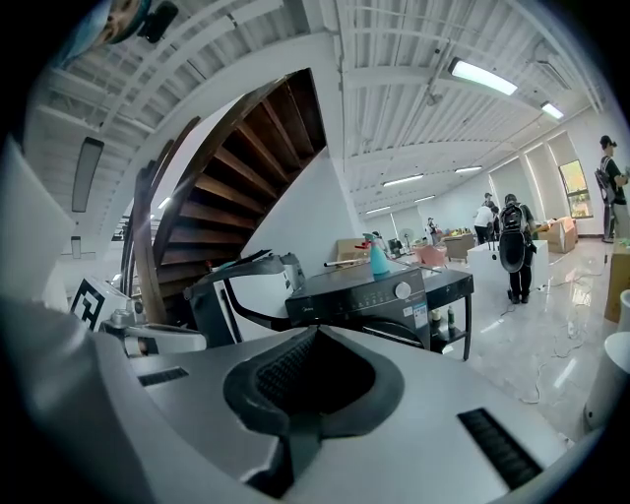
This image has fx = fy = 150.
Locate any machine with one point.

366,294

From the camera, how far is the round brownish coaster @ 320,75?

can't see any round brownish coaster

